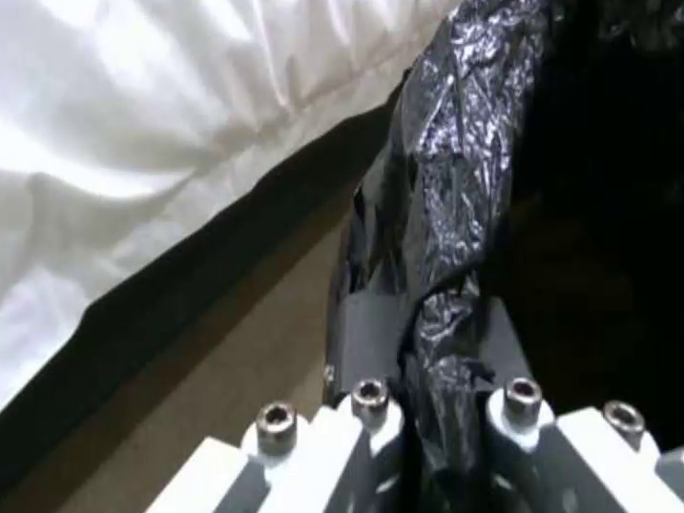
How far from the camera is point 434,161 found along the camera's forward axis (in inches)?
4.31

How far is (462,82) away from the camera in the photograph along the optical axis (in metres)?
0.118

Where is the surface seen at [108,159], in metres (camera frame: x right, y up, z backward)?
(-0.150, 0.047, -0.313)

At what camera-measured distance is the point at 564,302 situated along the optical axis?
205 millimetres

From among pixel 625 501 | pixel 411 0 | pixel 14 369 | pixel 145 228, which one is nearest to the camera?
pixel 625 501

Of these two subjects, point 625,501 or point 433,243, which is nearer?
point 625,501

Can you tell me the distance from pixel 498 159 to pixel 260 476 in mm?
76

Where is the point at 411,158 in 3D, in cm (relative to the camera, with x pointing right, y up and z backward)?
(1.7, 1.8, -11.3)

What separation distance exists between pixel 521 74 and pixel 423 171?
39 mm

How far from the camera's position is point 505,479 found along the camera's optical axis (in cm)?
8.6

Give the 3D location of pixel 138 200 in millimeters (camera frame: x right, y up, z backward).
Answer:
(-144, 29, -341)

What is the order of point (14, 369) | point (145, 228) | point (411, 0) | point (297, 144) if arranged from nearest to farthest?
point (14, 369)
point (145, 228)
point (297, 144)
point (411, 0)

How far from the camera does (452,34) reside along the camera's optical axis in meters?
0.124

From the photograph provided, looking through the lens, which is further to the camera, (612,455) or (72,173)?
(72,173)

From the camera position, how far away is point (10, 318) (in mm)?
273

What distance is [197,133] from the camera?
1.236 ft

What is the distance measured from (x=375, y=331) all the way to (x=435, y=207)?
0.025 meters

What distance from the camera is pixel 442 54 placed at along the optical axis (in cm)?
12.3

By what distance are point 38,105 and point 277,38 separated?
21.7 centimetres

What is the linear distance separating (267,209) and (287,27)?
19.2 centimetres

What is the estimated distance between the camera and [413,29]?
66.1 cm

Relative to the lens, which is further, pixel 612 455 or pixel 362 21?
pixel 362 21
